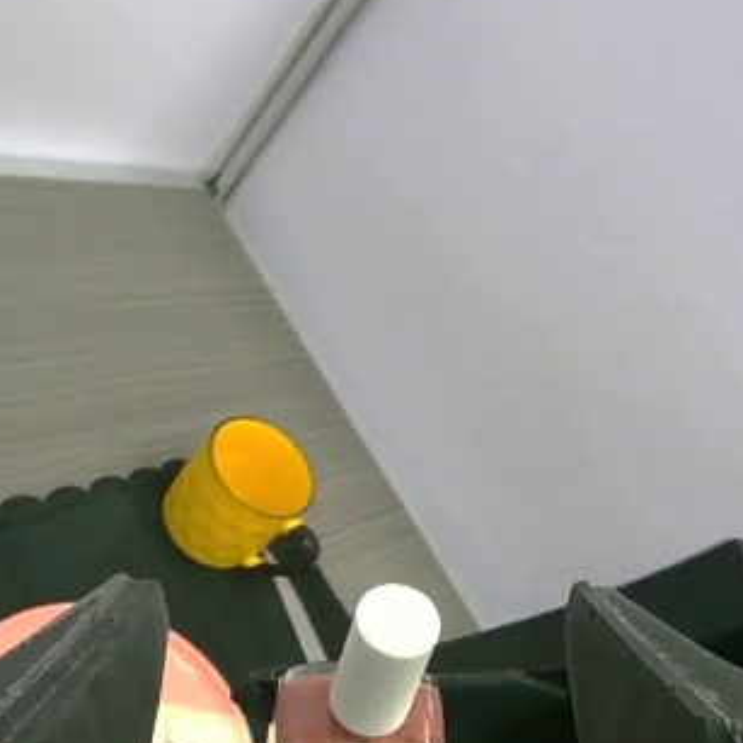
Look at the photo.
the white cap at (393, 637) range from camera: 17.1 cm
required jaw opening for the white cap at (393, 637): 1.5 cm
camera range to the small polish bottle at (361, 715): 18.6 cm
